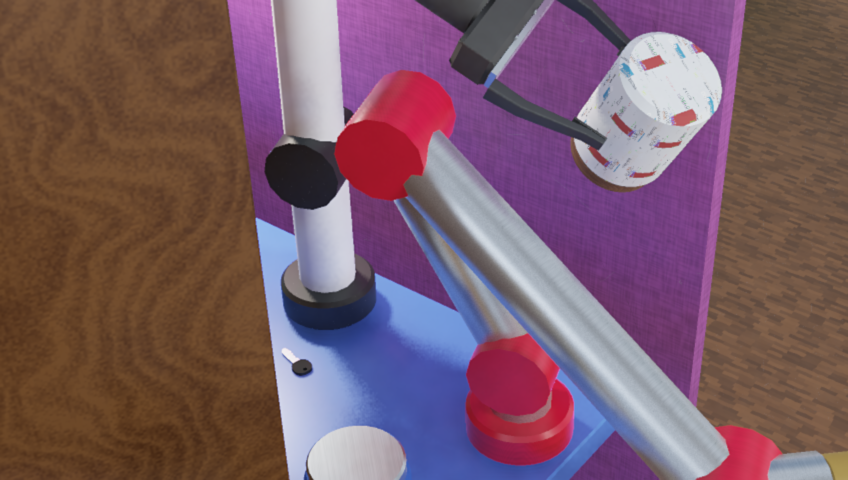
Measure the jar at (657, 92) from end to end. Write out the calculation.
True size ≈ 14.8 cm
Edge pixels: (586, 177), (697, 47)
Apparent size = √((697 - 586)² + (177 - 47)²) = 171 px
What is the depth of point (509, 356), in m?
1.101
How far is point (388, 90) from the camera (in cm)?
104.3
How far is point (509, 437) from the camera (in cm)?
114.8
